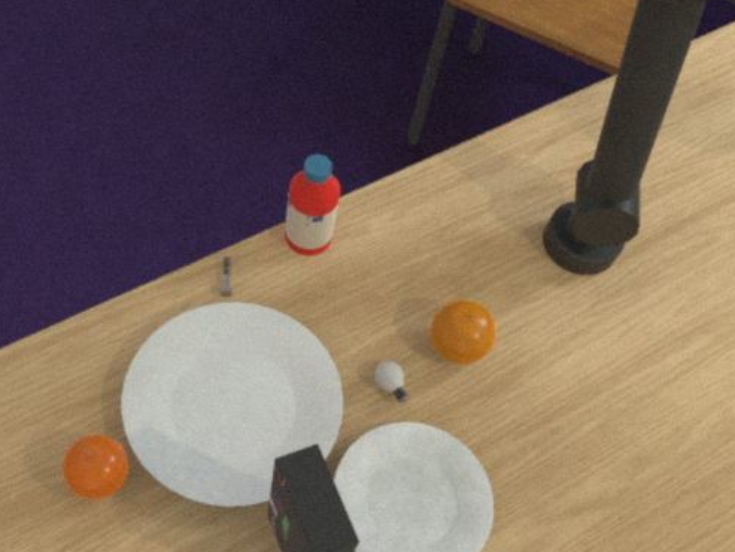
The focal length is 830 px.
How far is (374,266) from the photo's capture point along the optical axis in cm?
101.5

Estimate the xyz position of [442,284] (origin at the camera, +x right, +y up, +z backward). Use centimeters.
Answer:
(8.9, -1.1, -101.5)

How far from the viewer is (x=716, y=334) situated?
1.031 meters

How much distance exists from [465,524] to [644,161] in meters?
0.423

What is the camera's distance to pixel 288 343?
0.926m

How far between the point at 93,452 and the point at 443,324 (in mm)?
394

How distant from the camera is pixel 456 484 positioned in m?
0.875

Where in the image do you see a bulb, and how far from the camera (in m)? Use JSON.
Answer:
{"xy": [391, 379], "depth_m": 0.905}

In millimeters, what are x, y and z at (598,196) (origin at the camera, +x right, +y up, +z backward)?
(255, 88, -959)

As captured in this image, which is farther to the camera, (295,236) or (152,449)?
(295,236)

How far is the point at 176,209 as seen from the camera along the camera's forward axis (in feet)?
6.301

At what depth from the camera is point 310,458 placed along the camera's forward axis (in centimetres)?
69.2

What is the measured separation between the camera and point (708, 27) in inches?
98.51

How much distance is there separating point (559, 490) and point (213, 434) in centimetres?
37.4

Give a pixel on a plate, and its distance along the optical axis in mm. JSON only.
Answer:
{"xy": [228, 400], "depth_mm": 890}

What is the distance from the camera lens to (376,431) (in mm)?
884

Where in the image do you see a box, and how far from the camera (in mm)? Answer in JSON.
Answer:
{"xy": [310, 521], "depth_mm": 663}

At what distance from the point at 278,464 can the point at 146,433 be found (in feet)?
0.731

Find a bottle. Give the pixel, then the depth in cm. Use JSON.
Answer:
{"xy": [312, 208], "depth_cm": 93.0}
